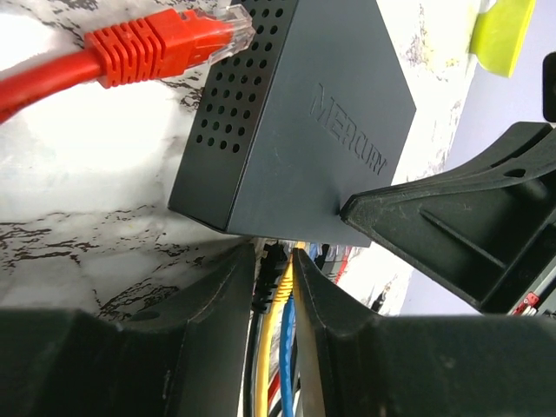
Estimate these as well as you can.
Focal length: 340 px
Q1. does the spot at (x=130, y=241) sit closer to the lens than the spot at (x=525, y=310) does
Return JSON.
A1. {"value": true}

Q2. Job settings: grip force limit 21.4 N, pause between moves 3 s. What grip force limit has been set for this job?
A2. The grip force limit is 21.4 N.

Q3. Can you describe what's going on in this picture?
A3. A dark box with small round holes along one side sits on a white marble-patterned surface, with several coloured cables running from its lower edge. A red cable with a clear plastic connector lies near the top left. Black gripper parts reach in from the bottom and the right, and a yellow-green object is at the top right.

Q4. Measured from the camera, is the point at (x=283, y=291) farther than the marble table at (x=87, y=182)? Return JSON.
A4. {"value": true}

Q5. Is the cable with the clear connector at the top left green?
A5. No, that cable is red.

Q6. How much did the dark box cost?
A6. Can't tell from the photo.

